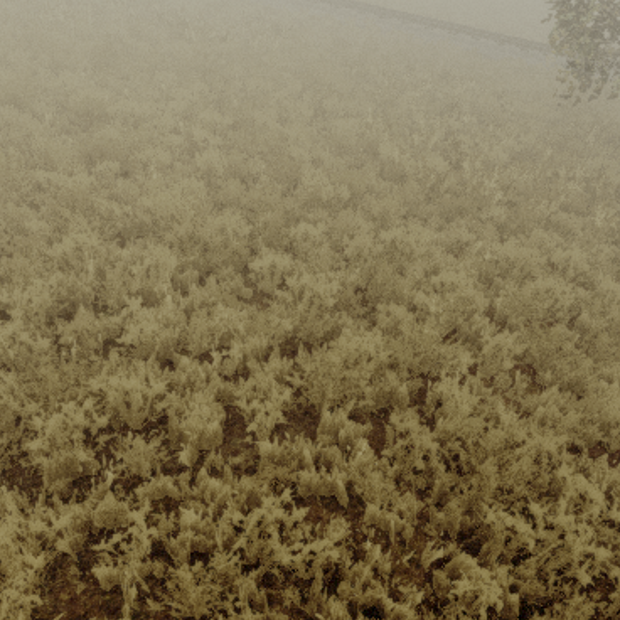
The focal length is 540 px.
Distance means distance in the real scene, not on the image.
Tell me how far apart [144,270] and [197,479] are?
289 centimetres

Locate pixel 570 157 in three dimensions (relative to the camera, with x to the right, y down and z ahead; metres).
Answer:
(5.73, -3.33, 11.38)

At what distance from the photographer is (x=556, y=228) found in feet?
31.2

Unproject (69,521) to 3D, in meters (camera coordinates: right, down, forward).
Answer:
(-1.63, 1.46, 3.86)

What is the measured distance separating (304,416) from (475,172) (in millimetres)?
6679

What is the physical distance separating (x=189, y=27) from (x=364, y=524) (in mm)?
16020

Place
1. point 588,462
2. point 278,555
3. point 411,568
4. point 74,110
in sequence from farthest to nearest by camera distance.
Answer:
point 74,110 → point 588,462 → point 411,568 → point 278,555

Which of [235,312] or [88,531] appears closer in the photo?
[88,531]

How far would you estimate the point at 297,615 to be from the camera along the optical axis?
12.6 ft

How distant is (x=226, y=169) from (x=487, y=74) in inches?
551

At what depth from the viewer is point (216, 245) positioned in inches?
277

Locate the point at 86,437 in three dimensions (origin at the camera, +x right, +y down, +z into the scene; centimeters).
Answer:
(-194, 114, 497)

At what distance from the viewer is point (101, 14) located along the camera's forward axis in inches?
716

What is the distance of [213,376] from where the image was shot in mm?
5430

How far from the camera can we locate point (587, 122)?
15.4 metres

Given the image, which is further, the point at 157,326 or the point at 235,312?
the point at 235,312

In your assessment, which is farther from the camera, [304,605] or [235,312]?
[235,312]

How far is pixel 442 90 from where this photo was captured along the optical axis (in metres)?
15.8

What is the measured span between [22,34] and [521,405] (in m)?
14.3

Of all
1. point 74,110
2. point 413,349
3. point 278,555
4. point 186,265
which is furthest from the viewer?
point 74,110

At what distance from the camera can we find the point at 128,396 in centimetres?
504

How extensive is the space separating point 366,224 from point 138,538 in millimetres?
5482

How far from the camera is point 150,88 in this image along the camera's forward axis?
12.4 m
